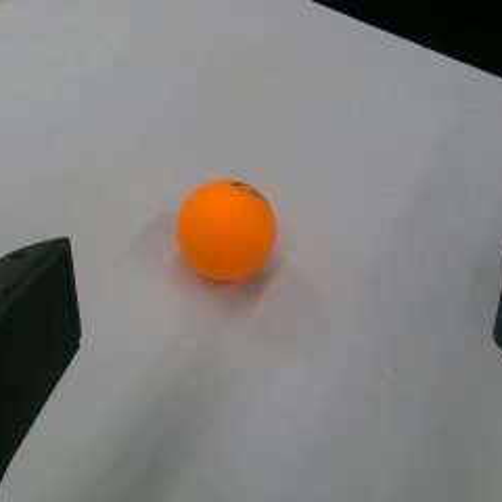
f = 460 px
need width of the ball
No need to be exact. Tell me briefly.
4 centimetres, roughly.
